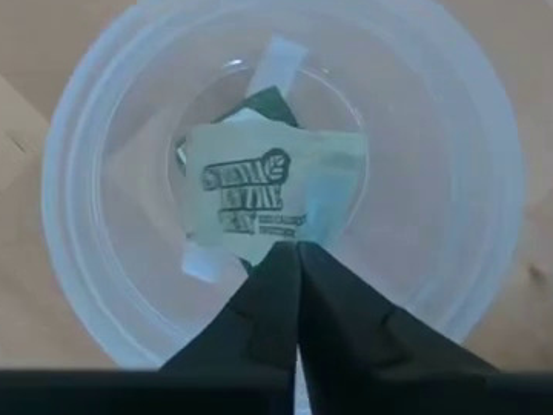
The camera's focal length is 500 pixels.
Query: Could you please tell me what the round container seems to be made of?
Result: Translucent plastic
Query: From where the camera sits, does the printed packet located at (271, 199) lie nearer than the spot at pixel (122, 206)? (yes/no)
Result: Yes.
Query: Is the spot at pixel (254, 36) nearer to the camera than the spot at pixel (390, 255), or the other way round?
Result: spot at pixel (254, 36)
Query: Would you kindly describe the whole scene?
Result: A round, see-through container sits on a light brown, wood-like surface. Inside it is a pale green piece with dark printed lettering, resting on some darker green and whitish pieces. Dark gripper fingers reach in from the bottom edge of the view.
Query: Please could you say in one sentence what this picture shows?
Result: A dark gripper is reaching towards a pale green printed item inside a clear round tub.
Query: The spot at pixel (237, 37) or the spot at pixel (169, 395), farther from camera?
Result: spot at pixel (237, 37)
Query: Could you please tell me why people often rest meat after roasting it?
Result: Resting helps the meat hold on to more of its juices when it is cut.
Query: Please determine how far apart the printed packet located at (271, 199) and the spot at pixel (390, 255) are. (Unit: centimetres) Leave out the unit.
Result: 6.7
